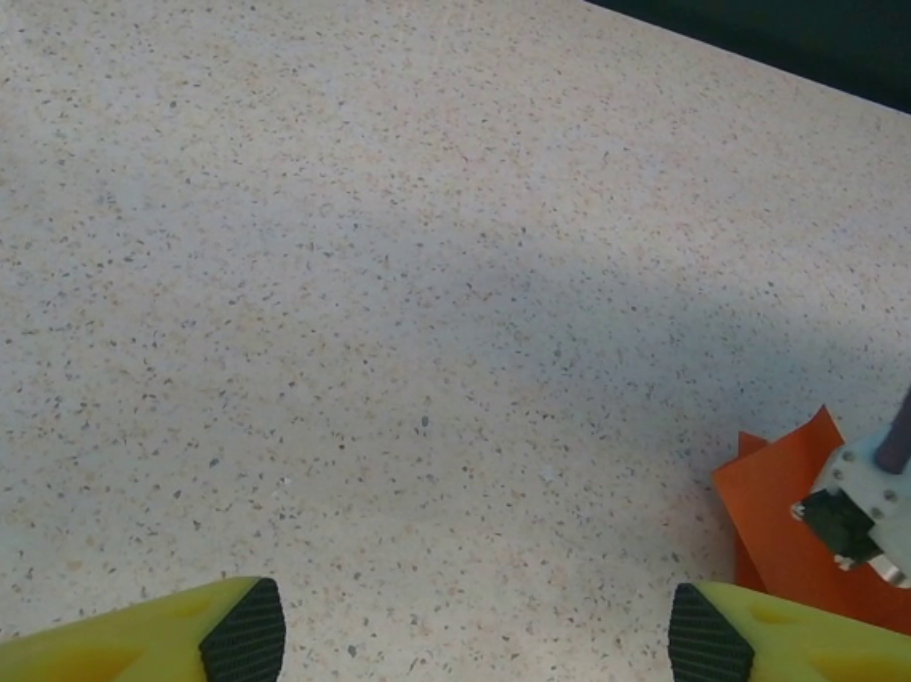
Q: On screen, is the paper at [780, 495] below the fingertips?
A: No.
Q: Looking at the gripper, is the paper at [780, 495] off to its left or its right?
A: The answer is right.
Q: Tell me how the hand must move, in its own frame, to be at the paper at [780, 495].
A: Move the gripper 14.7 cm right, 11.2 cm down and 17.7 cm forward.
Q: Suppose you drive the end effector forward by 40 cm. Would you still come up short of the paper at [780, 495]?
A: No
